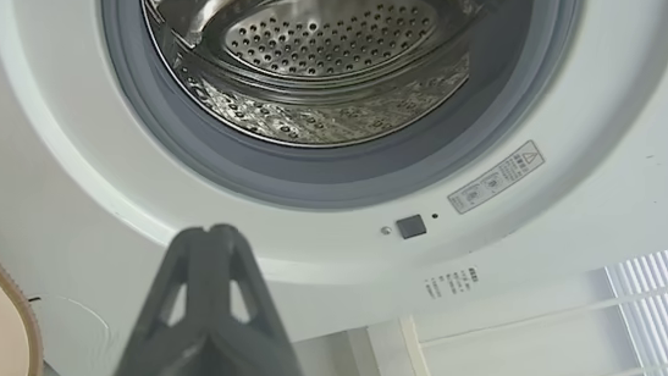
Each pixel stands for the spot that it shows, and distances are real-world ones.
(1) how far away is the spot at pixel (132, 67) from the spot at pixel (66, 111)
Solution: about 7.3 centimeters
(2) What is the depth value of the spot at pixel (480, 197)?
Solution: about 54.8 centimeters
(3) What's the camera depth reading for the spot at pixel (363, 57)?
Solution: about 88.7 centimeters
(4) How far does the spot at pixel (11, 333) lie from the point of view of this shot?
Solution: about 50.2 centimeters
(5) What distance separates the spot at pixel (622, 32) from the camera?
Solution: about 45.9 centimeters
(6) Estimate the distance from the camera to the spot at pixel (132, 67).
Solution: about 46.0 centimeters
